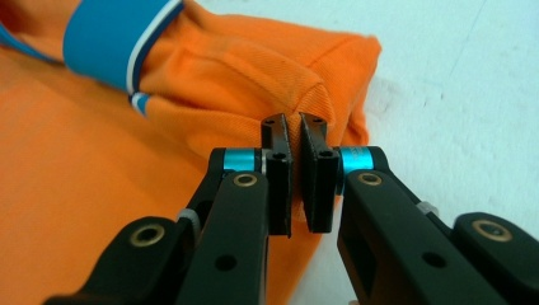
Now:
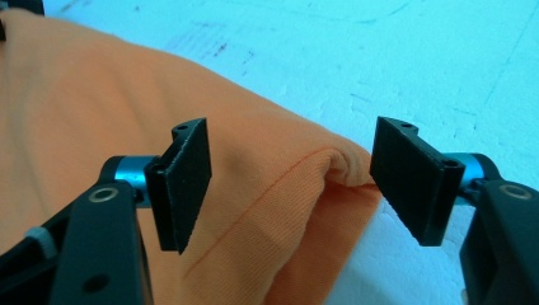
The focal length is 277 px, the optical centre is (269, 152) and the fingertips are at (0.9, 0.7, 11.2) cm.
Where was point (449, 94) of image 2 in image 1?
[418, 67]
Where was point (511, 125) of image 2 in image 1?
[472, 94]
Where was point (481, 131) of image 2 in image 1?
[447, 100]
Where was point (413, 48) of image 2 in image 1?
[384, 24]
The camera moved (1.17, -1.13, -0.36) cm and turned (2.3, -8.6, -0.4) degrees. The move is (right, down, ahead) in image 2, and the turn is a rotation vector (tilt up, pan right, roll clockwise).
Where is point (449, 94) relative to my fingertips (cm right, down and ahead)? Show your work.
Same point in image 1: (418, 67)
Lens distortion: small
Corrected for the turn = (418, 67) rotated by (-2.3, 8.6, 0.4) degrees = (475, 72)
Parallax in x = 475 - 449 = 26 px
Pixels from centre = 475 - 269 = 206 px
Depth = (focal length × move right - pixels from centre × move ahead) / parallax = (277 × 1.17 - 206 × (-0.36)) / 26 = (324.09 - (-74.16)) / 26 = 398.25 / 26 = 15.3 cm
Right of the camera = (x - centre x) × depth / focal length = (449 - 269) × 15.3 / 277 = 9.9 cm
Down from the camera = (y - centre y) × depth / focal length = (94 - 152) × 15.3 / 277 = -3.2 cm
Offset = (right, down, depth) - fingertips = (9.9, -3.2, 15.3) - (0.9, 0.7, 11.2) = (9.0, -3.9, 4.1) cm
Between the fingers? no
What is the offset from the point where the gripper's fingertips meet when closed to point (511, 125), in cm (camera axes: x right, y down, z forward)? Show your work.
Same point in image 1: (472, 94)
Lens distortion: small
Corrected for the turn = (472, 94) rotated by (-2.3, 8.6, 0.4) degrees = (543, 100)
Parallax in x = 543 - 511 = 32 px
Pixels from centre = 543 - 269 = 274 px
Depth = (focal length × move right - pixels from centre × move ahead) / parallax = (277 × 1.17 - 274 × (-0.36)) / 32 = (324.09 - (-98.64)) / 32 = 422.73 / 32 = 13.2 cm
Right of the camera ≈ 11.7 cm
Down from the camera ≈ -1.3 cm
Offset = (right, down, depth) - fingertips = (11.7, -1.3, 13.2) - (0.9, 0.7, 11.2) = (10.8, -2.0, 2.0) cm
Between the fingers? no
